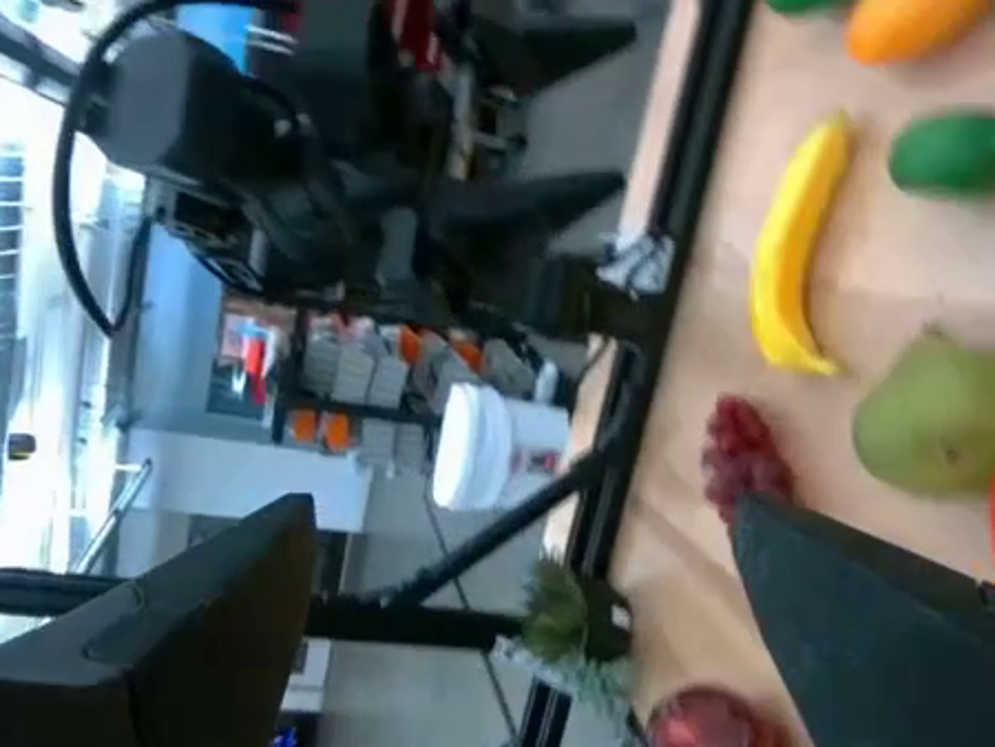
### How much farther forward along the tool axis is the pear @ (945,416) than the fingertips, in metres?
0.220 metres.

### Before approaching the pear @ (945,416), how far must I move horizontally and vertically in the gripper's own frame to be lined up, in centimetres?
22.5 centimetres right; 7.2 centimetres down.

